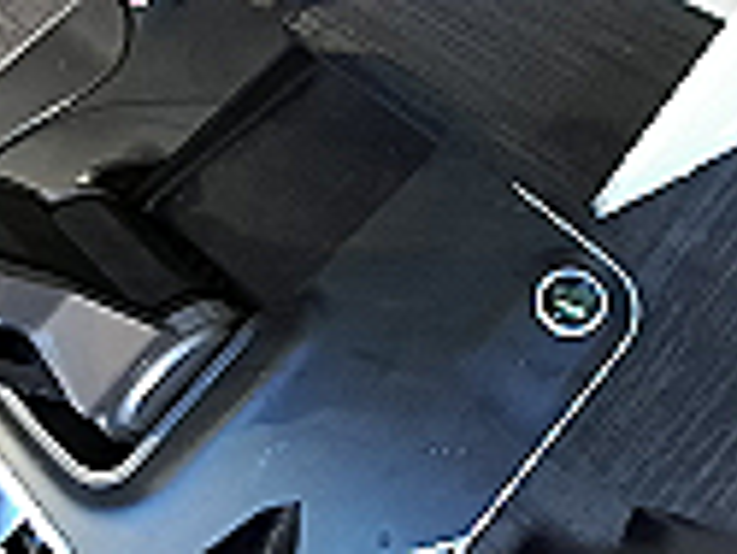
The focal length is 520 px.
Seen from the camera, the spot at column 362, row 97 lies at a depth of 0.550 m.
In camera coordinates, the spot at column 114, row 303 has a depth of 0.306 m.
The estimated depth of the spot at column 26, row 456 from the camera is 0.413 m.
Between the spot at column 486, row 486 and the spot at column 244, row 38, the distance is 0.481 m.
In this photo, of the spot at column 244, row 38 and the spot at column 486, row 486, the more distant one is the spot at column 244, row 38.
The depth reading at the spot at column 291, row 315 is 0.434 m.
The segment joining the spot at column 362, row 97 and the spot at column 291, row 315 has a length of 0.259 m.
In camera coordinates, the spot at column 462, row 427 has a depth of 0.401 m.
